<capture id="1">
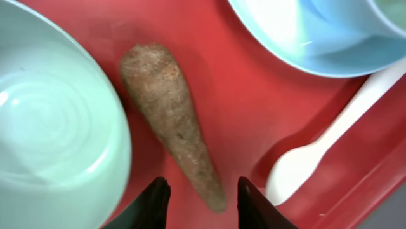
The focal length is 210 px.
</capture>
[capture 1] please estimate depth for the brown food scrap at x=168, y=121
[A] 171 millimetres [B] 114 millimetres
B
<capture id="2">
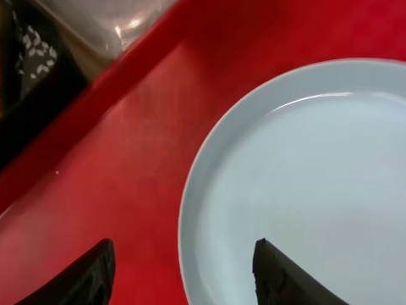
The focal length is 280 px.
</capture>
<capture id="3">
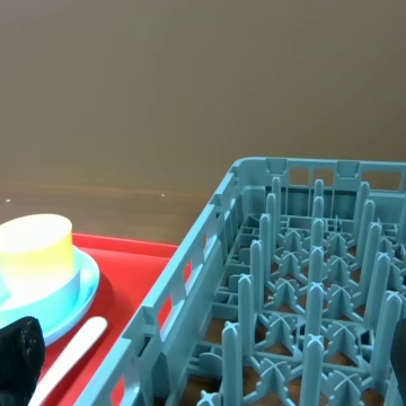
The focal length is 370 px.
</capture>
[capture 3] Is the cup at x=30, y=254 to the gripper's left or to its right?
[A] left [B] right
A
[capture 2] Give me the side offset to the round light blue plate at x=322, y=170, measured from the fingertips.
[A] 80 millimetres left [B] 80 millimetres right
B
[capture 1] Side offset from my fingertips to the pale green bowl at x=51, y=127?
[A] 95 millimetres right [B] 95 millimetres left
B
